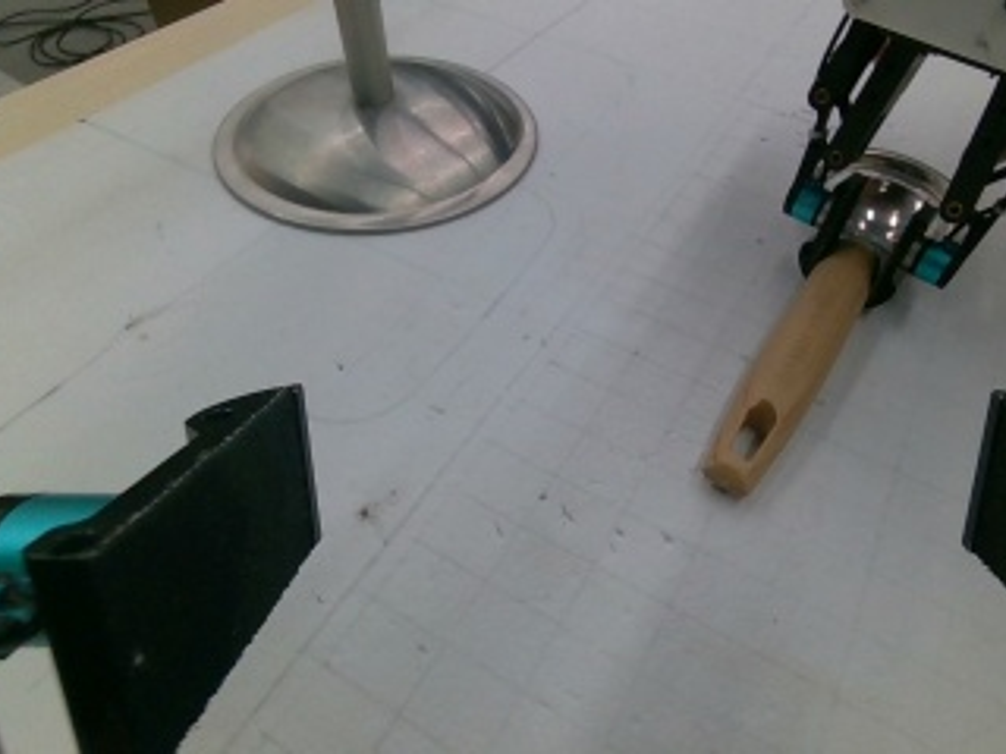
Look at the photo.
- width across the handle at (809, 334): 22 mm.
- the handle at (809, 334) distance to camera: 237 mm.
